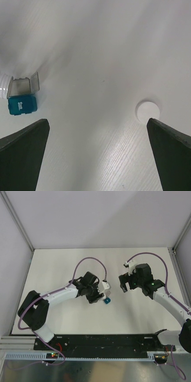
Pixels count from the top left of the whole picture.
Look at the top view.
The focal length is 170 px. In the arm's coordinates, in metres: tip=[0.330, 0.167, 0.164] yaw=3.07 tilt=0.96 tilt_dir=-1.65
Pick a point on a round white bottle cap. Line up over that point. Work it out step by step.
Round white bottle cap: pixel (148, 110)
Spot straight below the gripper: (99, 118)
Error right in the picture ≈ 0.082 m
Error up in the picture ≈ 0.013 m
Picture right, in the arm's axes = (cos(yaw), sin(yaw)) = (cos(3.07), sin(3.07)) = (-0.997, 0.072)
Picture up, in the arm's axes = (-sin(yaw), cos(yaw)) = (-0.072, -0.997)
Move = error right × picture right + error up × picture up = 0.082 × (-0.997, 0.072) + 0.013 × (-0.072, -0.997) = (-0.083, -0.007) m
New position = tip + move = (0.330, 0.167) + (-0.083, -0.007) = (0.247, 0.160) m
Length of the move = √((-0.083)² + (-0.007)²) = 0.083 m
Lined up before moving (within 0.02 m)? 0.083 ≥ 0.02, so no
